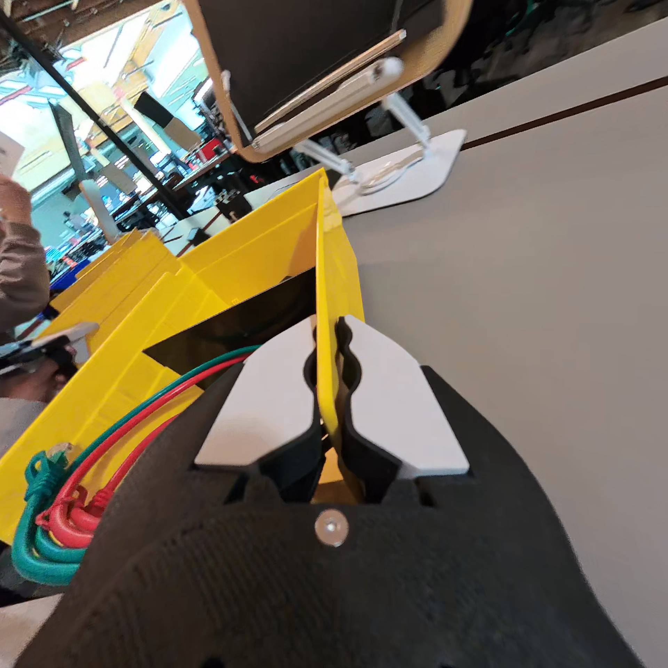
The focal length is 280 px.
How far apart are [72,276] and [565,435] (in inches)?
61.11

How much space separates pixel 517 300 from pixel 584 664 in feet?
0.693

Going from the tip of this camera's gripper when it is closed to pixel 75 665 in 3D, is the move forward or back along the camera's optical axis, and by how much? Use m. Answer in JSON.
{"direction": "back", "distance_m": 0.109}

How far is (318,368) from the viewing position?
0.339 ft

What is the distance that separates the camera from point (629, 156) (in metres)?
0.236

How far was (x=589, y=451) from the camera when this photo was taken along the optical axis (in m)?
0.139

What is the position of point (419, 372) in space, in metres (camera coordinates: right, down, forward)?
(0.028, 0.013, 0.093)

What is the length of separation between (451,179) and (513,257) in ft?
0.585

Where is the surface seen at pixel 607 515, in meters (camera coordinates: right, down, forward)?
(0.121, 0.080, 0.123)

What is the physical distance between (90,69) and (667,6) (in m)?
7.546

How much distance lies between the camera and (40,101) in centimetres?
441.5

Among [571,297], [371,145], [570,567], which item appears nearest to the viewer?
[570,567]

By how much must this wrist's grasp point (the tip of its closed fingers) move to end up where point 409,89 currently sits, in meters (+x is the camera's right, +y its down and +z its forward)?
(0.531, -1.715, 1.829)

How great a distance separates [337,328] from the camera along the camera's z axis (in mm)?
130

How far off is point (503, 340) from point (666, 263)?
0.102m

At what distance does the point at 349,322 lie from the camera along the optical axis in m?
0.120

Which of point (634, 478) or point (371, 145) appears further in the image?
point (371, 145)

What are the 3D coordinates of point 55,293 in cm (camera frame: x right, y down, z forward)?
(-100.9, -14.8, 101.6)

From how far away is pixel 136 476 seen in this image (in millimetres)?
62

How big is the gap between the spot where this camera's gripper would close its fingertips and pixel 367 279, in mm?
181

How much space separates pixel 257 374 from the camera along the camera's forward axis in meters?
0.091

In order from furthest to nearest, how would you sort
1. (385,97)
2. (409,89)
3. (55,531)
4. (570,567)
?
(409,89)
(385,97)
(55,531)
(570,567)

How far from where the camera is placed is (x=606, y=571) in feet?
0.376

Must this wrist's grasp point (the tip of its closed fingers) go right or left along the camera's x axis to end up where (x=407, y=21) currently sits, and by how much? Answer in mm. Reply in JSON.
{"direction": "right", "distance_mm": 64}

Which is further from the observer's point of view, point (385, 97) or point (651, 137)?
point (385, 97)

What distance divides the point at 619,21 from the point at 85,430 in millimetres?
3449

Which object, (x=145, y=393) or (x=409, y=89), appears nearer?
(x=145, y=393)
